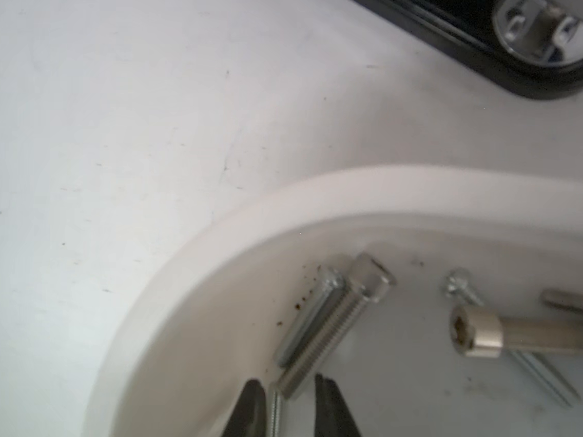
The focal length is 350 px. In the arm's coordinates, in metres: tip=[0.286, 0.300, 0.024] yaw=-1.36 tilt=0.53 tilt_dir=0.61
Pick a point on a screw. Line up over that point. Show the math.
Screw: pixel (370, 282)
Spot straight below the gripper: (290, 380)
Offset right in the image: about 0.024 m
Offset up in the image: about 0.029 m
Image right, in the arm's axes = (cos(yaw), sin(yaw)) = (cos(-1.36), sin(-1.36)) = (0.209, -0.978)
Image up, in the arm's axes = (-sin(yaw), cos(yaw)) = (0.978, 0.209)
Move = offset right * image right + offset up * image up = 0.024 * (0.209, -0.978) + 0.029 * (0.978, 0.209) = (0.033, -0.017) m
Target = tip + move = (0.286, 0.300) + (0.033, -0.017) = (0.319, 0.283) m
Length of the move = sqrt(0.033^2 + (-0.017)^2) = 0.037 m
Already lined up (within 0.02 m)? 0.037 >= 0.02, so no
